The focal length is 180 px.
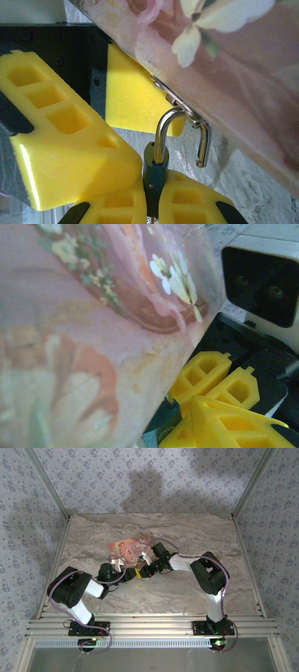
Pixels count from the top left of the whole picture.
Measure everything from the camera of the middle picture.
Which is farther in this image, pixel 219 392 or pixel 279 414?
pixel 279 414

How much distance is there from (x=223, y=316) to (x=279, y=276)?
5.8 cm

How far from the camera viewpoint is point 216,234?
2.367ft

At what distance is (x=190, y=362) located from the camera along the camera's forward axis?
4.59 inches

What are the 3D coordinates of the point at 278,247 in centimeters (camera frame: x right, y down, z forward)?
(5.3, -3.7, 7.6)

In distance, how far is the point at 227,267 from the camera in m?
0.100

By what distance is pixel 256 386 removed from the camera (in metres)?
0.096

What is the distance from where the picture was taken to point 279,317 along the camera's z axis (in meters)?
0.097

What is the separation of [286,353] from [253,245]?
7.3 centimetres

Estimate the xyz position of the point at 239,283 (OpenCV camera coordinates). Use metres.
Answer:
(0.049, -0.029, 0.101)

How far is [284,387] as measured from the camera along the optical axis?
0.092m

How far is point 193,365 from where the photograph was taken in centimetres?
11.5

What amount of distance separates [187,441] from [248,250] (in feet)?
0.314

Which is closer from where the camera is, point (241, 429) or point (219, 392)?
point (241, 429)

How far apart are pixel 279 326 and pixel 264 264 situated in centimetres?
3.9

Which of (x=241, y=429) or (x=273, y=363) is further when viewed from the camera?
(x=273, y=363)

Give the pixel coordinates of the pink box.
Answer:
[93,341]

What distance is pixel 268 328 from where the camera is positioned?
124 mm
